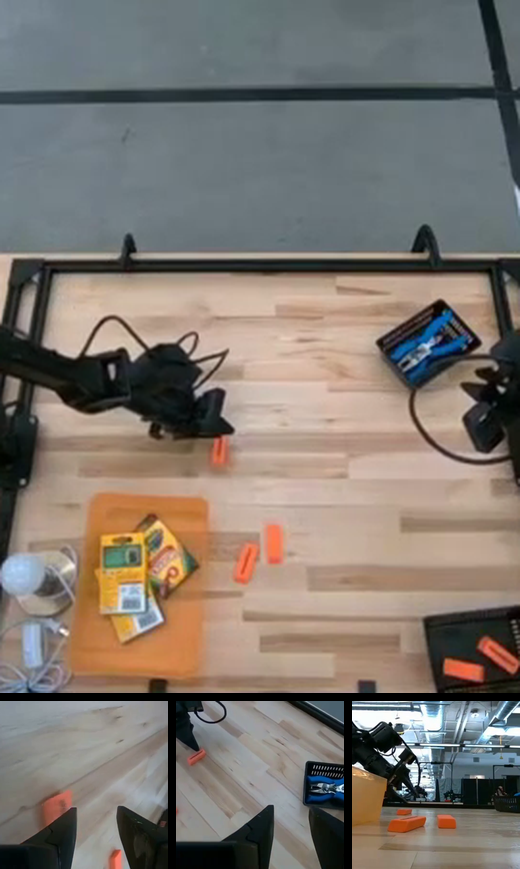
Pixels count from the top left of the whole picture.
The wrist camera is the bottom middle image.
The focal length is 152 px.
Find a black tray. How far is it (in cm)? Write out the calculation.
Location: (310, 794)
Opposite edges: (338, 809), (342, 764)
Span in pixels = sqrt((342 - 338)^2 + (809 - 764)^2) = 45 px
Actual span: about 10.7 cm
Distance = focal length * actual span / span in pixels = 152 * 10.7 / 45 = 36.1 cm
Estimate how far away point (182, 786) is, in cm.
42.0
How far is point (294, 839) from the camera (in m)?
0.355
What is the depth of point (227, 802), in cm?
39.7
